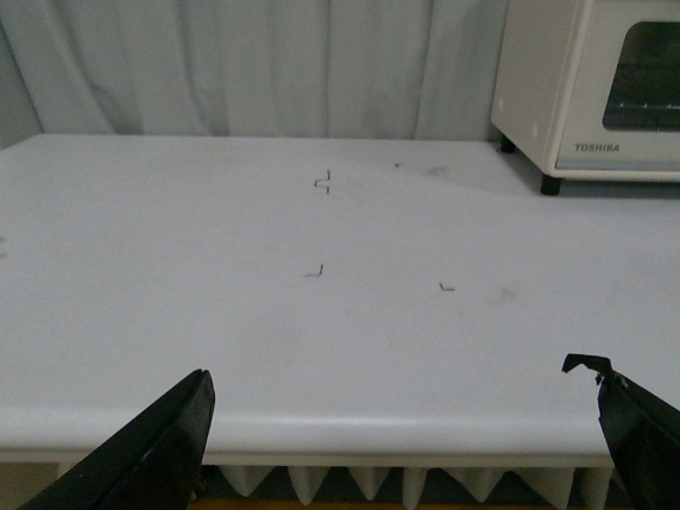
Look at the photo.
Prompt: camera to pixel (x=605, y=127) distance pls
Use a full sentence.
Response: In camera coordinates, pixel (x=605, y=127) has a depth of 45.7 cm.

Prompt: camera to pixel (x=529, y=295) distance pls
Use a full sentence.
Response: In camera coordinates, pixel (x=529, y=295) has a depth of 36.5 cm.

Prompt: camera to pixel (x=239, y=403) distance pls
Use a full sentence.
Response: In camera coordinates, pixel (x=239, y=403) has a depth of 27.4 cm.

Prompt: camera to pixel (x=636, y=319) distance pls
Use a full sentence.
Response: In camera coordinates, pixel (x=636, y=319) has a depth of 33.8 cm.

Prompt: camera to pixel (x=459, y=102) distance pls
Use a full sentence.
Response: In camera coordinates, pixel (x=459, y=102) has a depth of 63.4 cm.

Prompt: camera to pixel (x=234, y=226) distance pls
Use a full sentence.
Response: In camera coordinates, pixel (x=234, y=226) has a depth of 47.1 cm.

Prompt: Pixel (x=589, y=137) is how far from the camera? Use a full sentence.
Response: Pixel (x=589, y=137) sits 45.9 cm from the camera.

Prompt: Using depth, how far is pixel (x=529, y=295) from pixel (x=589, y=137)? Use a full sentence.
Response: Taking depth into account, pixel (x=529, y=295) and pixel (x=589, y=137) are 19.9 cm apart.

